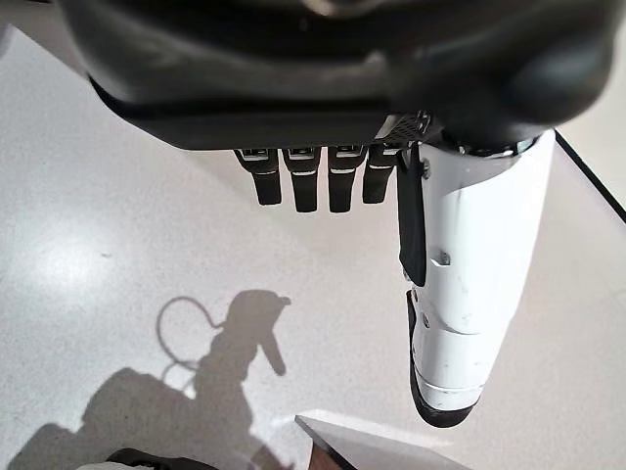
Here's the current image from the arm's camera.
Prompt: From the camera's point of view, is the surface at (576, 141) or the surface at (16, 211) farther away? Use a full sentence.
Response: Of the surface at (16, 211) and the surface at (576, 141), the more remote from the camera is the surface at (576, 141).

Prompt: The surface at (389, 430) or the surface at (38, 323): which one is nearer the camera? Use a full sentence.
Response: Of the surface at (389, 430) and the surface at (38, 323), the lower depth value goes to the surface at (38, 323).

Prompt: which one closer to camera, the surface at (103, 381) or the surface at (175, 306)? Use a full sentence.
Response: For the surface at (103, 381) versus the surface at (175, 306), closer to the camera is the surface at (103, 381).

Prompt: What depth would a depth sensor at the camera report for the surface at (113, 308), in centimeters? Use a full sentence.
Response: The depth of the surface at (113, 308) is 52.1 cm.

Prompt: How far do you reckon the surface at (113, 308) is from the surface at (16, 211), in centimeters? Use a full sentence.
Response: distance from the surface at (113, 308) to the surface at (16, 211) is roughly 24.0 cm

